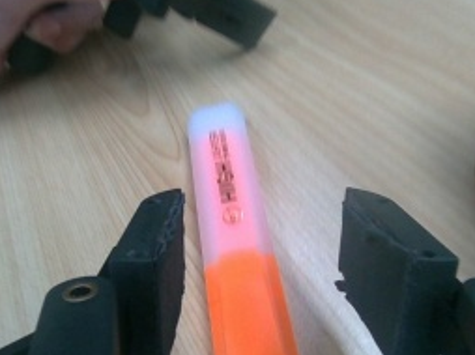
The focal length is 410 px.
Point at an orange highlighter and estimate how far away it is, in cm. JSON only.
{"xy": [255, 354], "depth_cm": 11.6}
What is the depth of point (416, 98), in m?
0.184
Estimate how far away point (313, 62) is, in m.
0.213
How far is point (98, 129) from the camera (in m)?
0.208
